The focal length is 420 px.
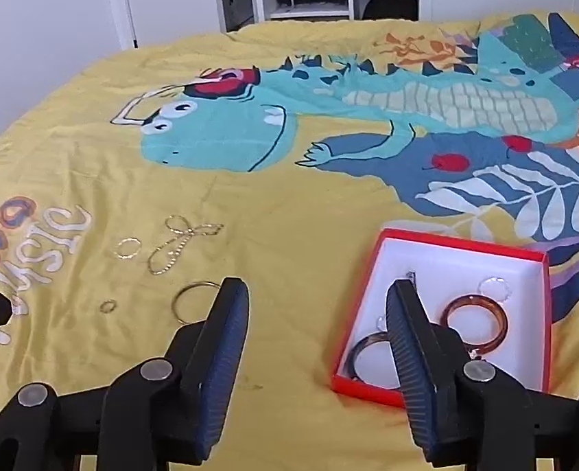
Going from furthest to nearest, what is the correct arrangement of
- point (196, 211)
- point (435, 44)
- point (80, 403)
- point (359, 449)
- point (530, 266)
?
1. point (435, 44)
2. point (196, 211)
3. point (530, 266)
4. point (359, 449)
5. point (80, 403)

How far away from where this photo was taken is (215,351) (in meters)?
0.097

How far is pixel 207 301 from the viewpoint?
49.8 cm

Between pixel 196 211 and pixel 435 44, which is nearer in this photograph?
pixel 196 211

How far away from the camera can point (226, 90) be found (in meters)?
0.935

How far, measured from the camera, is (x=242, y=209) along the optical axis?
610 mm

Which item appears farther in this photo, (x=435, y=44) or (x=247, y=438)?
(x=435, y=44)

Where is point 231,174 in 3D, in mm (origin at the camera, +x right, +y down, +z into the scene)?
(-95, -99, 680)

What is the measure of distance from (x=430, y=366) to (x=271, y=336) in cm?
37.2

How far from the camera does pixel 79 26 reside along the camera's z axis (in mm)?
2020

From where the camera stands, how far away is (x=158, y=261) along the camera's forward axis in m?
0.555

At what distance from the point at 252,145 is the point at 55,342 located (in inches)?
18.53

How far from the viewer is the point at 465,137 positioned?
67.3 cm

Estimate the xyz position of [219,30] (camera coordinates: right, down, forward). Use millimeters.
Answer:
(-365, -1016, 1929)

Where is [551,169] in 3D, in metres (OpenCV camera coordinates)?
(0.420, -0.096, 0.579)

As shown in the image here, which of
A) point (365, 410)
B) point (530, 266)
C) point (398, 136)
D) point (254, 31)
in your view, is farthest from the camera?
point (254, 31)

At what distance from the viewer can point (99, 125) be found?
887mm

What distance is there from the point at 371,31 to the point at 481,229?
2.925 ft

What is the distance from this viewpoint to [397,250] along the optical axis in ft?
1.661

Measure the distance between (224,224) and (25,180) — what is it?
0.485 m

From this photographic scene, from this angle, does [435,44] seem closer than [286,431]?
No

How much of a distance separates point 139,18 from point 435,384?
106.47 inches

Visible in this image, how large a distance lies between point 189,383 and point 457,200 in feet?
1.766
